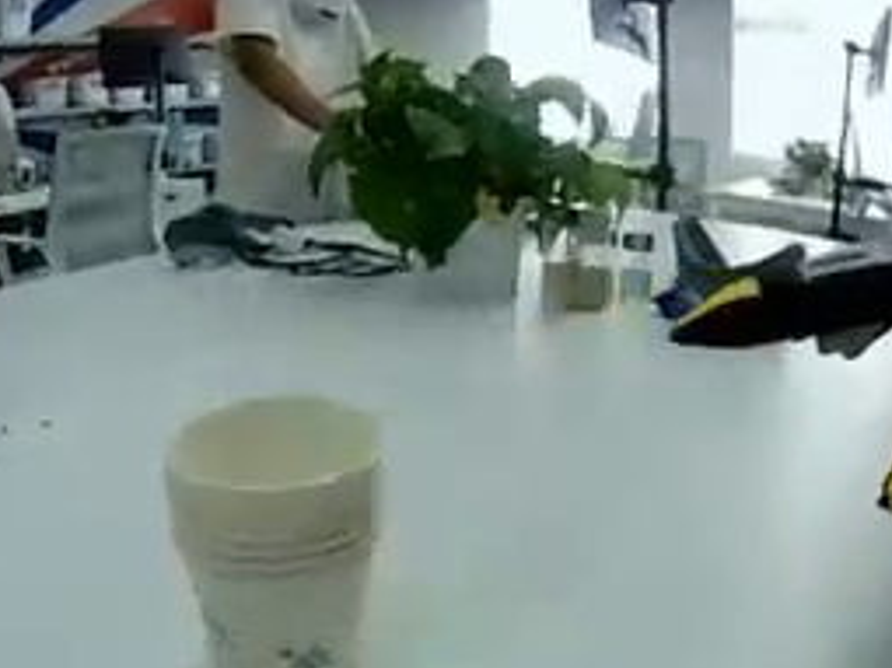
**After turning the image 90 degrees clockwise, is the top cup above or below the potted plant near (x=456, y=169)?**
above

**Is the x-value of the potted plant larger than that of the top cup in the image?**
yes

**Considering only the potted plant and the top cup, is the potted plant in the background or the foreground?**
the background

